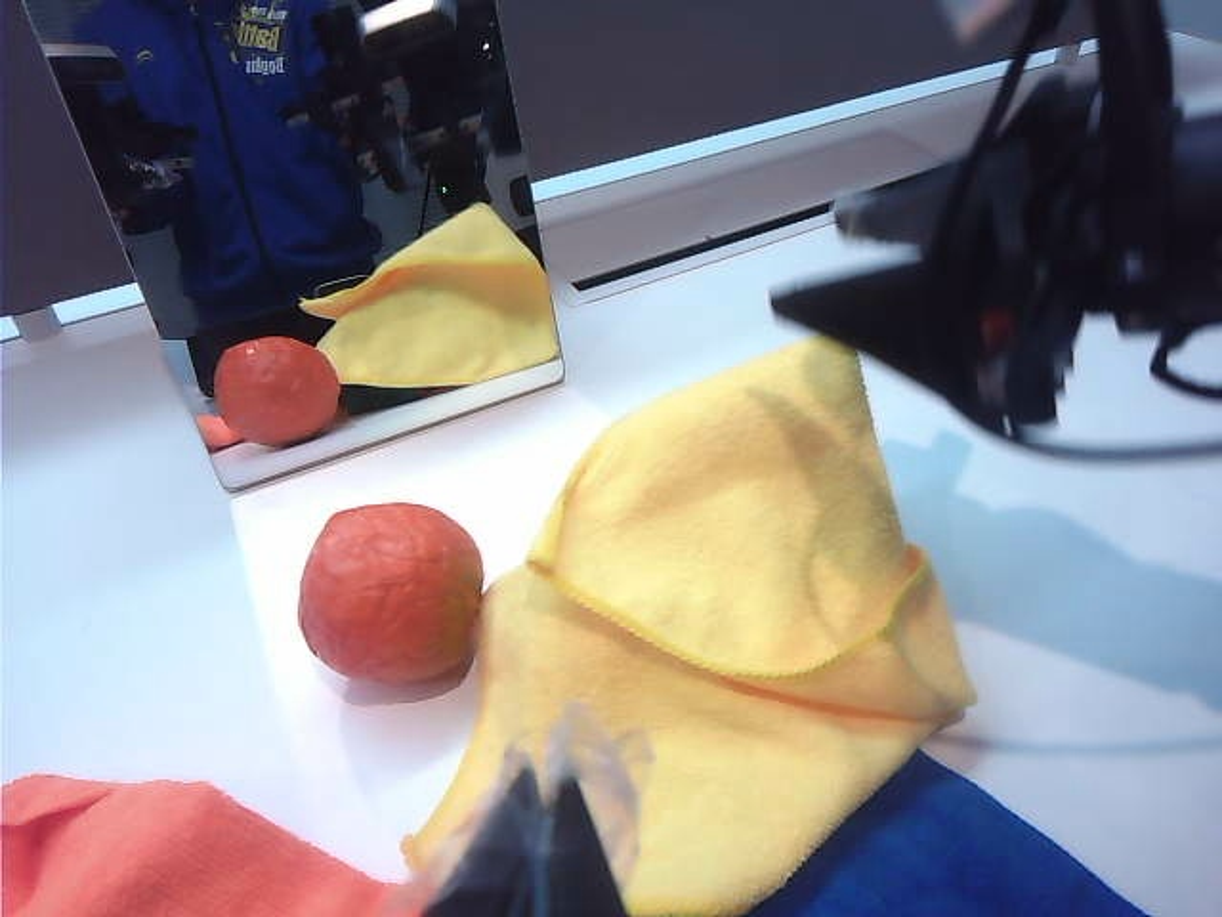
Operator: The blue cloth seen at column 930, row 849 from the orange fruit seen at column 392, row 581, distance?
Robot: 8.1in
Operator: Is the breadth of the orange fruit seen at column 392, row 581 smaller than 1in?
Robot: no
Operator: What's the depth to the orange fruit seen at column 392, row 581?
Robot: 12.4in
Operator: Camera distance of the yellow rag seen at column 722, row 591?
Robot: 12.3in
